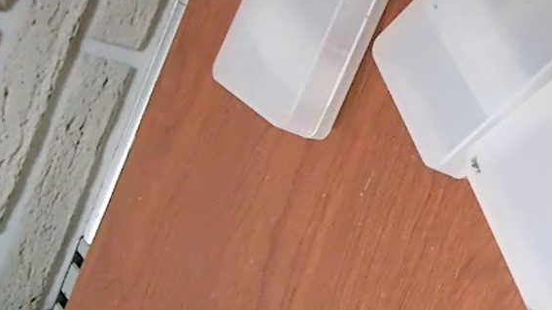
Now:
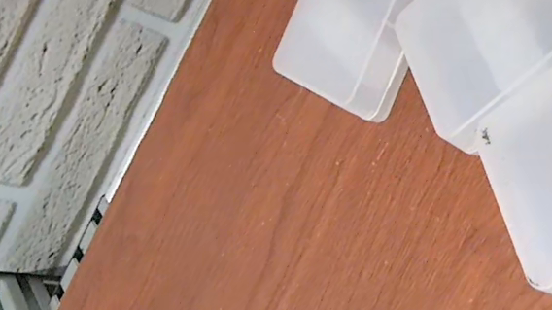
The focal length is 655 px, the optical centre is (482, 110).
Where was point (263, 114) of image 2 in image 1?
[242, 146]
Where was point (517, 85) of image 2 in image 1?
[504, 110]
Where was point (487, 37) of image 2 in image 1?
[469, 62]
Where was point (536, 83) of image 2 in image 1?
[524, 108]
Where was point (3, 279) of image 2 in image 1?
out of view
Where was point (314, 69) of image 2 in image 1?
[292, 100]
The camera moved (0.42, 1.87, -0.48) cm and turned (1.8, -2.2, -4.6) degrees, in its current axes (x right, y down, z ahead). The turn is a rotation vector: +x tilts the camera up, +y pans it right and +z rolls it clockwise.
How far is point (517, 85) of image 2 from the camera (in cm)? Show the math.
Match in image 1: (504, 110)
Lens distortion: small
Without the rotation = (504, 110) rotated by (-1.8, 2.2, 4.6) degrees = (528, 133)
Parallax in y = 133 − 85 = 48 px
Pixels from centre = 133 − 110 = 23 px
Depth = (focal length × move down − pixels from centre × move ahead) / parallax = (655 × 1.87 − 23 × (-0.48)) / 48 = (1224.85 − (-11.04)) / 48 = 1235.89 / 48 = 25.7 cm
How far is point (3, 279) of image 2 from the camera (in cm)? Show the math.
Match in image 1: out of view, so can't triangulate
Depth by eye ≈ 50.7 cm
